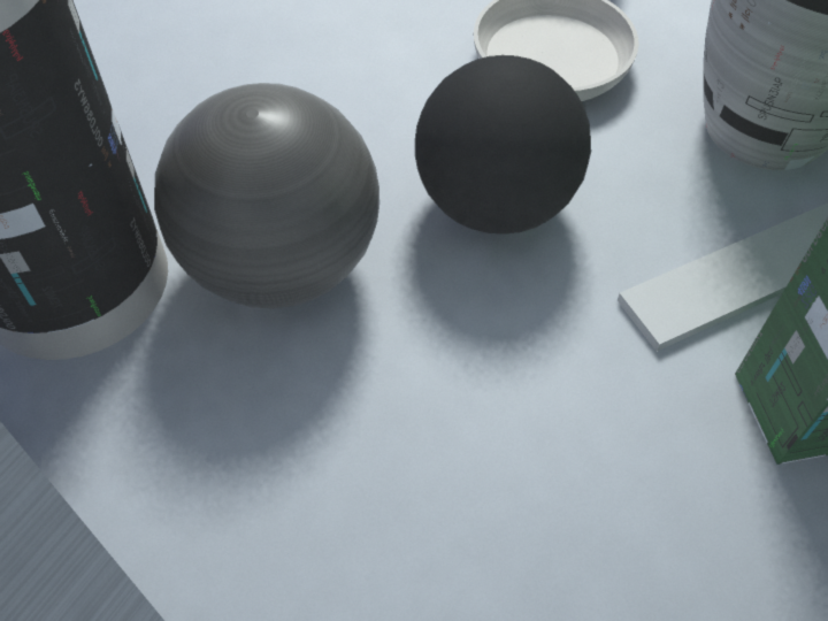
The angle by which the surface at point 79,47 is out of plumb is 0°.
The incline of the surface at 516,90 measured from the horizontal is 10°.
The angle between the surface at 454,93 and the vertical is 53°.
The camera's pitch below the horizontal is 55°.
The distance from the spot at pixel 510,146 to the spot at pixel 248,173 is 7.7 centimeters.
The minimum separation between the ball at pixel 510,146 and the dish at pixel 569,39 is 2.2 centimeters.
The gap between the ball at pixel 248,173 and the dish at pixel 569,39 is 7.9 centimeters.
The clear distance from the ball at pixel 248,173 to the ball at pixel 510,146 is 1.6 centimeters.
